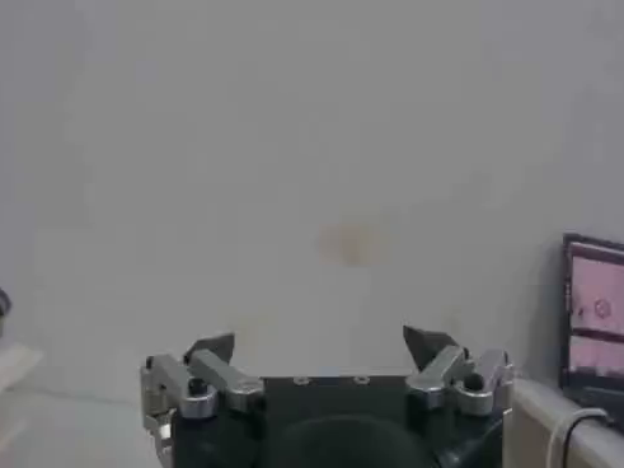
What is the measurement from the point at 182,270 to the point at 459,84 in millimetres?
555

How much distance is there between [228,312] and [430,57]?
53.9cm

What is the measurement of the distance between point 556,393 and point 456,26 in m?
0.616

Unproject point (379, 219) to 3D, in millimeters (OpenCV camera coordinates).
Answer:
(112, -24, 698)

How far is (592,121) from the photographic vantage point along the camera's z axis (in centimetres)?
73.5

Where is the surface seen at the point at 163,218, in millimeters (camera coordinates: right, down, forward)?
(-241, -25, 665)

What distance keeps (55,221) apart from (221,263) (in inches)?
10.67

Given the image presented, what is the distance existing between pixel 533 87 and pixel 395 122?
251mm

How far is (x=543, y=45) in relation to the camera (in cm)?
71.8

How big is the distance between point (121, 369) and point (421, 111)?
653 millimetres

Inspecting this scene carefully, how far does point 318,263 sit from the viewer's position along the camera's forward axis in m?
0.691

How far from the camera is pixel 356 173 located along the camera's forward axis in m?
0.691

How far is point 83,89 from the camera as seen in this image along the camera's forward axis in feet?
2.095

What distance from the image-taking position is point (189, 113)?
0.659 meters

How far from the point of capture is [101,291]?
0.656 meters

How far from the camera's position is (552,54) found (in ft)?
2.363

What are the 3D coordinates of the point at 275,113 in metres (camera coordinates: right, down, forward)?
(-0.060, -0.194, 0.673)

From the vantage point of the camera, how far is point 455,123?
0.705 m
